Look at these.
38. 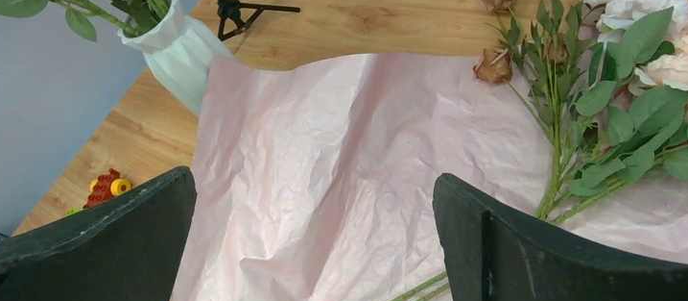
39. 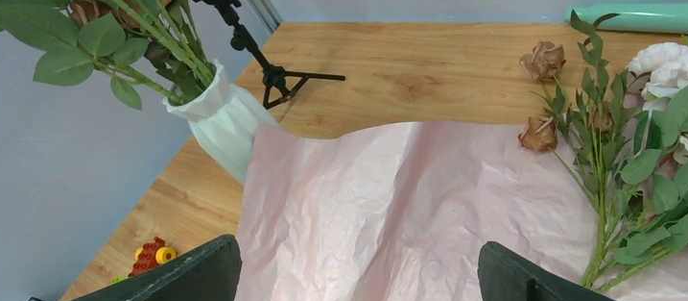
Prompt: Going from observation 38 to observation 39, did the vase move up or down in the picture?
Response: down

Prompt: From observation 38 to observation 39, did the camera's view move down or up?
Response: up

